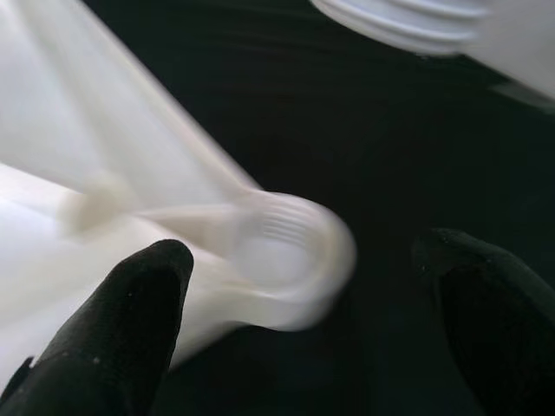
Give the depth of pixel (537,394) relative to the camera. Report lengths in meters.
0.060 metres

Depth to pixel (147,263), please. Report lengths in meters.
0.077 metres

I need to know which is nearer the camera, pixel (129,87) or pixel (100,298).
pixel (100,298)

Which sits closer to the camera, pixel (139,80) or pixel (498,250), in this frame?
pixel (498,250)

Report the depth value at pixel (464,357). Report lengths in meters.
0.077 metres

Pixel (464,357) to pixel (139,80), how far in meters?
0.244 metres

